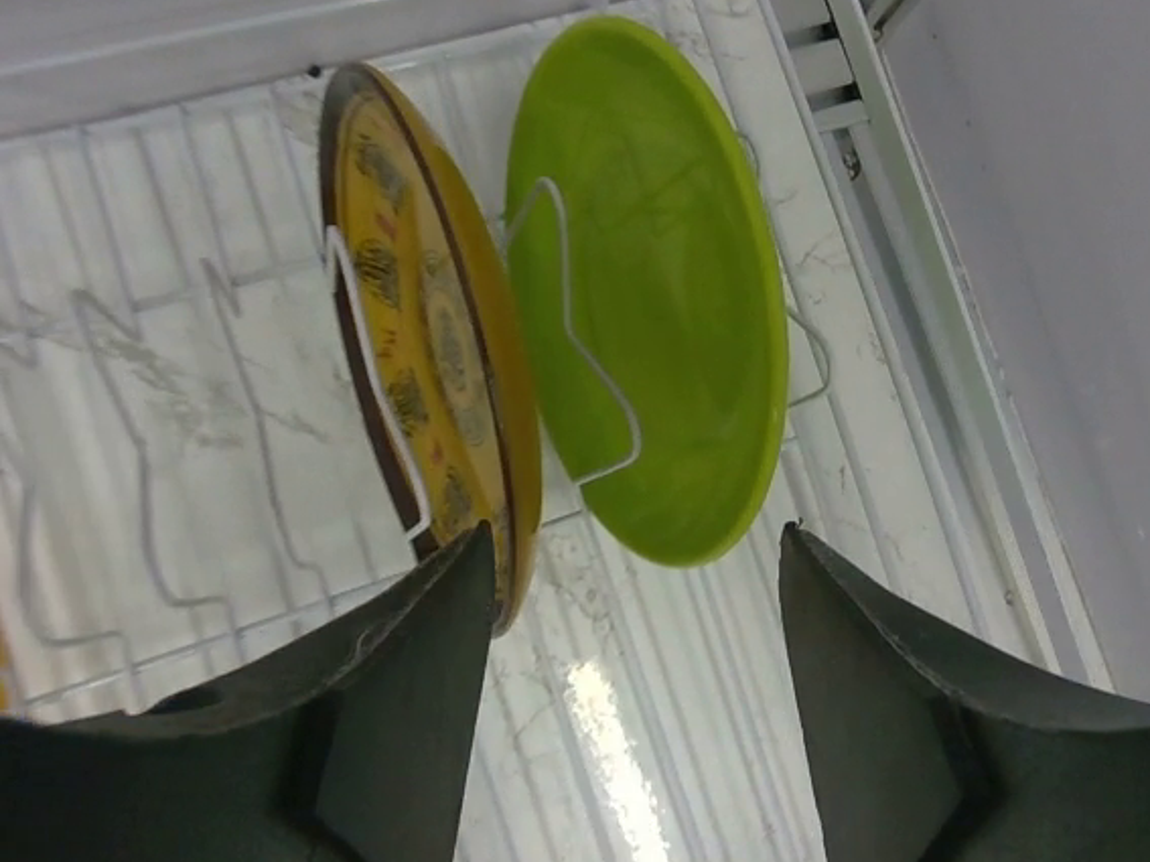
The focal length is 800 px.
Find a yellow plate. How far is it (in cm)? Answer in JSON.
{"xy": [398, 201], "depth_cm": 21.3}
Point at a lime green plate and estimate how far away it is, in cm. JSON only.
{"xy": [678, 299], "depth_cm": 21.4}
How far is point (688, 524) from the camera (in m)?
0.216
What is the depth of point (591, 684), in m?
0.290
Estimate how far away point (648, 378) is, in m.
0.228
